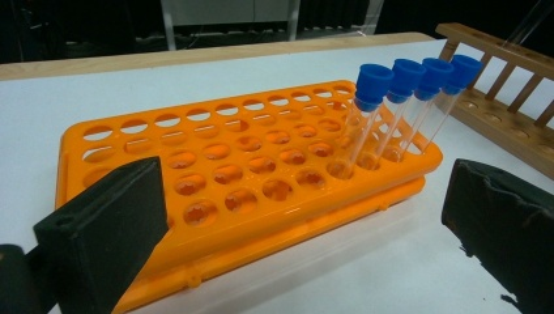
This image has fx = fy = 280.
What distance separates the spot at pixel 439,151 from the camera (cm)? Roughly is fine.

21 cm.

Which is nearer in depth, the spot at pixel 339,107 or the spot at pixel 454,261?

The spot at pixel 454,261.

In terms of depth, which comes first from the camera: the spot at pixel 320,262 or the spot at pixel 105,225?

The spot at pixel 105,225.

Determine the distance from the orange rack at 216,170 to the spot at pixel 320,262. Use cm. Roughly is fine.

9 cm.

